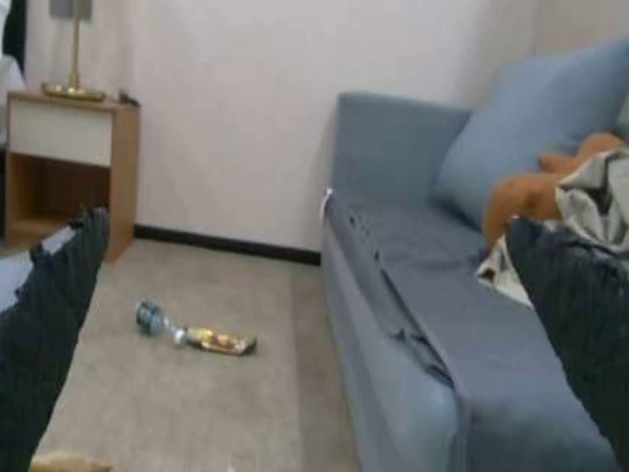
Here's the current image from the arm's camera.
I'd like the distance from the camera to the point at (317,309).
1681 millimetres.
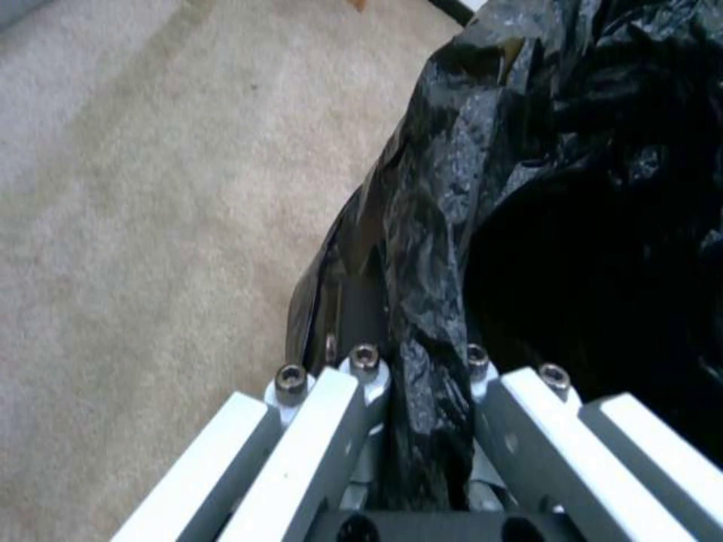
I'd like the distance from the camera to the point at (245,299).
446 millimetres.
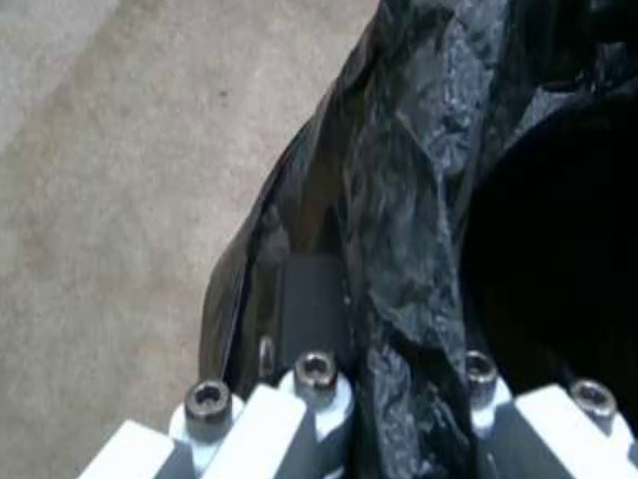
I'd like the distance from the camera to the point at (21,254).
483 millimetres.
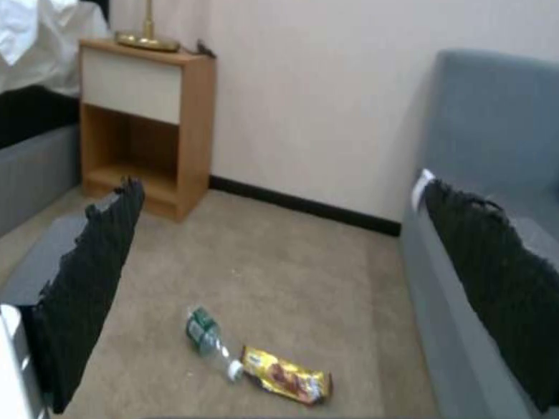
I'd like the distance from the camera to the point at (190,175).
1298 millimetres.
